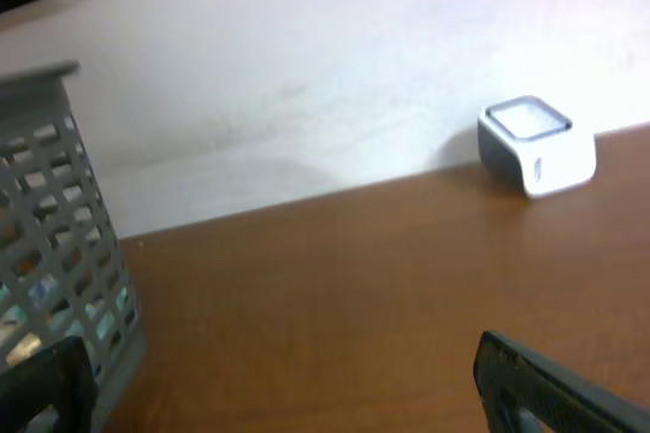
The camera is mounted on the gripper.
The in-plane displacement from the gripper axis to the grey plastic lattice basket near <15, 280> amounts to 18 centimeters to the left and 8 centimeters down.
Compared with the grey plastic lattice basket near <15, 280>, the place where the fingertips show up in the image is lower.
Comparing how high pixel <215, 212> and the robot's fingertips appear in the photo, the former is higher.
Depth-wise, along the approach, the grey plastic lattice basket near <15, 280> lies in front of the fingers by 14 centimeters.
